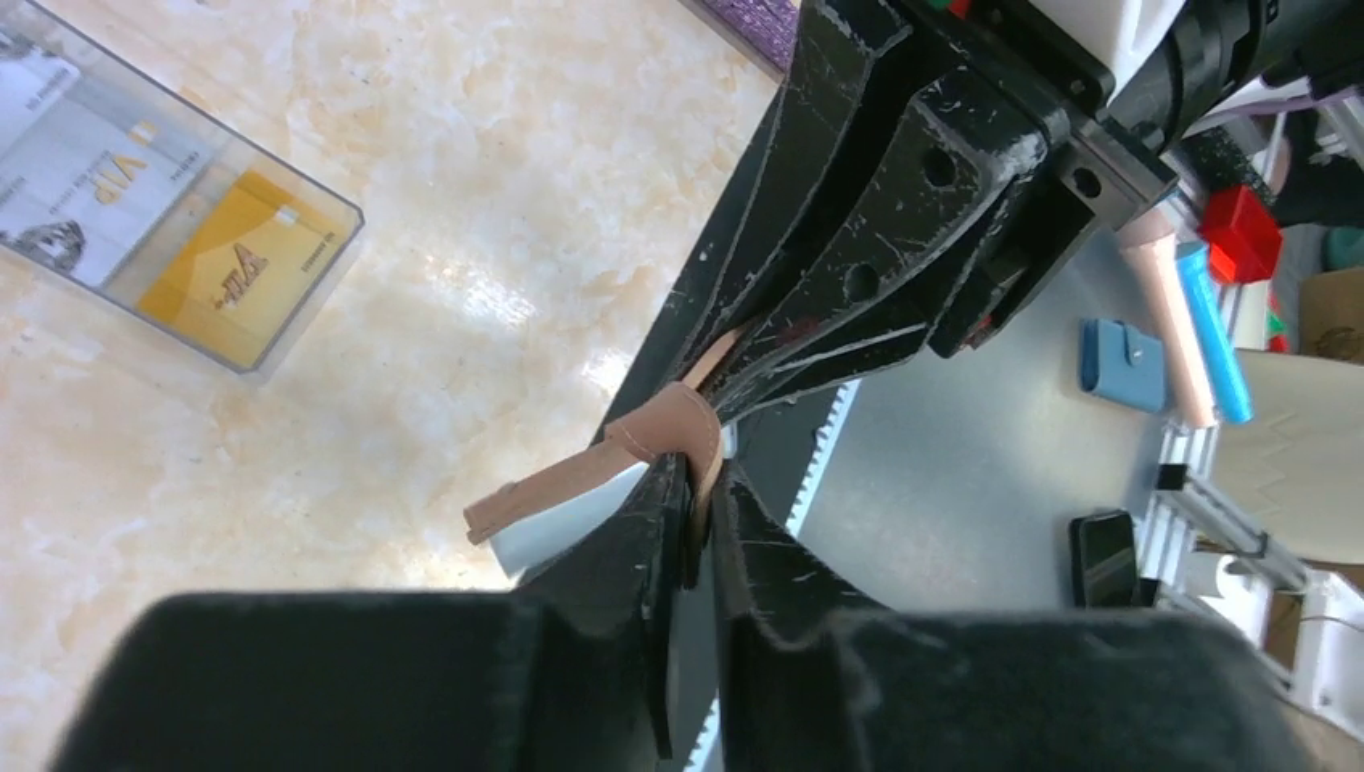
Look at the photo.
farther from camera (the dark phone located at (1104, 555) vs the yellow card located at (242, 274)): dark phone
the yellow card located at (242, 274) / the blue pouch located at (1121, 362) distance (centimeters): 71.1
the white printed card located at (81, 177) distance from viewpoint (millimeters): 322
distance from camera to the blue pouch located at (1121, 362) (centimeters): 66.1
